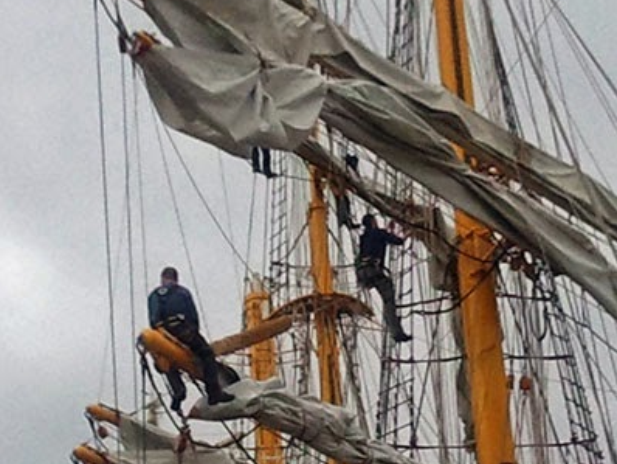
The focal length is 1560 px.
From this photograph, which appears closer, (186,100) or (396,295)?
(186,100)

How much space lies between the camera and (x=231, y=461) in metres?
13.8

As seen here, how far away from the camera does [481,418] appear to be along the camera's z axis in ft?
46.7

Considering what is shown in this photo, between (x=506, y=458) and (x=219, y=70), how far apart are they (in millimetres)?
4657

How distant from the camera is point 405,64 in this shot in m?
17.8

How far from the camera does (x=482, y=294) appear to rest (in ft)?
48.5

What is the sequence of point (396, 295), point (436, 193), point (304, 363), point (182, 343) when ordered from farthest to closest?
point (304, 363) > point (396, 295) > point (436, 193) > point (182, 343)

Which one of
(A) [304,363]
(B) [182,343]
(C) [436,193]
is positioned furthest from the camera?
(A) [304,363]

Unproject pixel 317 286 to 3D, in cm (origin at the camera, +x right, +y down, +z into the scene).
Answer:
(12, 80, 2279)

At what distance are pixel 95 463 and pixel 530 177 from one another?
4752mm

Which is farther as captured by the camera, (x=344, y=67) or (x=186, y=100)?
(x=344, y=67)

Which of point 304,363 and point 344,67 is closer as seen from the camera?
point 344,67

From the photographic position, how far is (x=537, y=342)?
15.7 meters

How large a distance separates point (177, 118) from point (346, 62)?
99.8 inches

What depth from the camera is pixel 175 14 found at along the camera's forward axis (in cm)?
1211

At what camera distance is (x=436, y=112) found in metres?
13.8

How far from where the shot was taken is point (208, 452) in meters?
13.6

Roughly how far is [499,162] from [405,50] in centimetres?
413

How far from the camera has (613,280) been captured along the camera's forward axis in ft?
45.4

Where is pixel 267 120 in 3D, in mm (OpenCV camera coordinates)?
(-313, -850, 11864)

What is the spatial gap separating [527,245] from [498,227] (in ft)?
1.18

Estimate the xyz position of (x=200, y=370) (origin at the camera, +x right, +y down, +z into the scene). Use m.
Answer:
(-0.79, 1.01, 11.37)

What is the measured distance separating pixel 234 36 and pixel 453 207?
2.70 m
